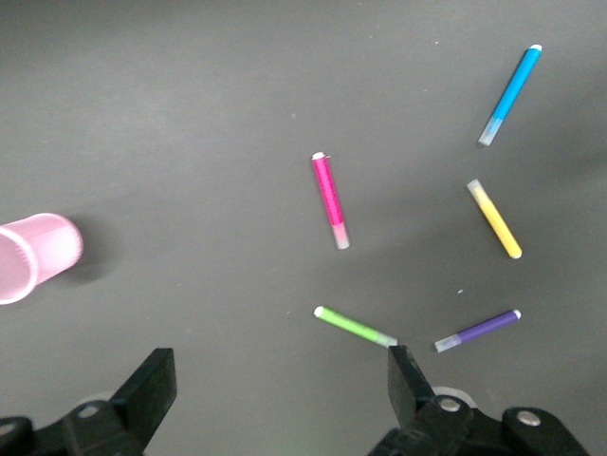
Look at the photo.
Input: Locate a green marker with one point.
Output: 357,326
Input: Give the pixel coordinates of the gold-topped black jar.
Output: not in the image
